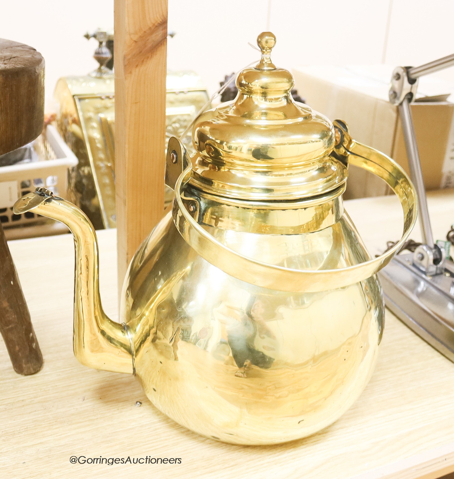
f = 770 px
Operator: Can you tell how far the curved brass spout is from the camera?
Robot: Roughly 30.9 inches.
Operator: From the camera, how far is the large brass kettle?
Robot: 27.6 inches or so.
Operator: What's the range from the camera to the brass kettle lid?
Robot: The camera is 29.1 inches from the brass kettle lid.
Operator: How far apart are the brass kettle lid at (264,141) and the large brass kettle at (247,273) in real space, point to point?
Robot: I get 5.2 inches.
